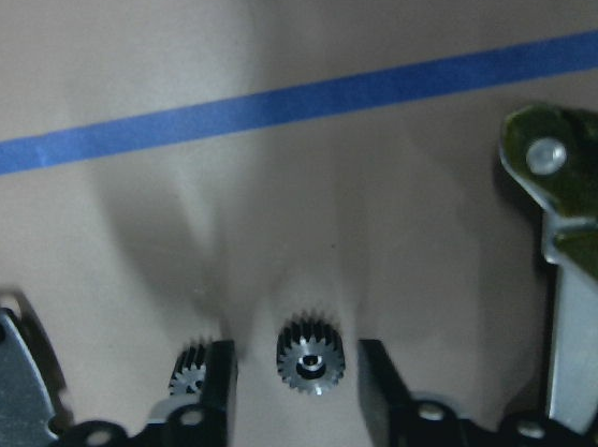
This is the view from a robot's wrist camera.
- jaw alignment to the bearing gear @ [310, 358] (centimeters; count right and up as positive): 0.5, 0.3
